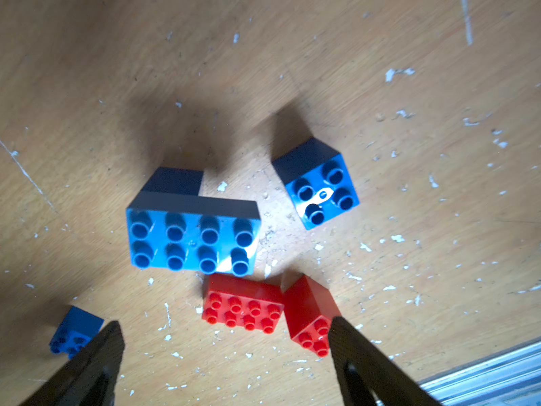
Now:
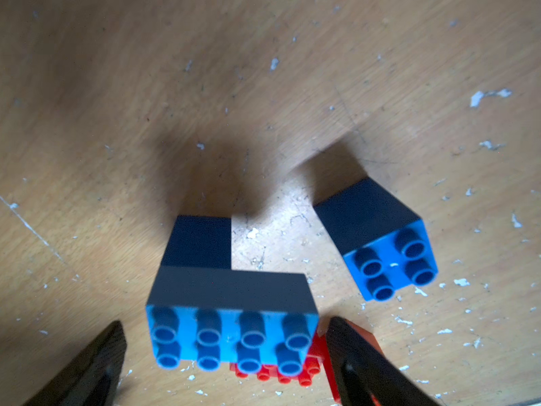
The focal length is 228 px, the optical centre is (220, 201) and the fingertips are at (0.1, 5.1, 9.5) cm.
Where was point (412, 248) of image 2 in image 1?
[334, 176]
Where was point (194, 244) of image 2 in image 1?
[170, 180]
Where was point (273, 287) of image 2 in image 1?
[229, 205]
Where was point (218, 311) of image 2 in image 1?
[183, 215]
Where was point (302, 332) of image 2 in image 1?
[247, 230]
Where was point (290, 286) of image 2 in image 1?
[242, 206]
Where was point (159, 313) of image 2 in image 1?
[137, 217]
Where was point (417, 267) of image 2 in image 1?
[340, 194]
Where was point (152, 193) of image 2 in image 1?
[137, 145]
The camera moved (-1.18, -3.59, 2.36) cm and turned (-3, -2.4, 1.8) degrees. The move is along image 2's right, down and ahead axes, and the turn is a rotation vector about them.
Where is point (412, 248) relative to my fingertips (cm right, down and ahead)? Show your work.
Same point in image 1: (334, 176)
Lens distortion: small
Corrected for the turn = (334, 176) rotated by (3, 2.4, -1.8) degrees = (346, 159)
Disparity in y = 159 - 248 = -89 px
Pixels from centre = 159 - 201 = -42 px
Depth = (focal length * move down - pixels from centre * move ahead) / disparity = (228 * (-3.59) - (-42) * 2.36) / (-89) = (-818.52 - (-99.12)) / (-89) = -719.4 / (-89) = 8.1 cm
Right of the camera = (x - centre x) * depth / focal length = (412 - 220) * 8.1 / 228 = 6.8 cm
Down from the camera = (y - centre y) * depth / focal length = (248 - 201) * 8.1 / 228 = 1.7 cm
Offset = (right, down, depth) - fingertips = (6.8, 1.7, 8.1) - (0.1, 5.1, 9.5) = (6.7, -3.4, -1.4) cm
Would the fingertips close on that exact spot? no
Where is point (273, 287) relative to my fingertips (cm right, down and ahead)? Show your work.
Same point in image 1: (229, 205)
Lens distortion: small
Corrected for the turn = (229, 205) rotated by (3, 2.4, -1.8) degrees = (239, 193)
Disparity in y = 193 - 287 = -94 px
Pixels from centre = 193 - 201 = -8 px
Depth = (focal length * move down - pixels from centre * move ahead) / disparity = (228 * (-3.59) - (-8) * 2.36) / (-94) = (-818.52 - (-18.88)) / (-94) = -799.64 / (-94) = 8.5 cm
Right of the camera ≈ 2.0 cm
Down from the camera ≈ 3.0 cm
Offset = (right, down, depth) - fingertips = (2.0, 3.0, 8.5) - (0.1, 5.1, 9.5) = (1.9, -2.1, -1.0) cm
Would the fingertips close on that exact spot? no
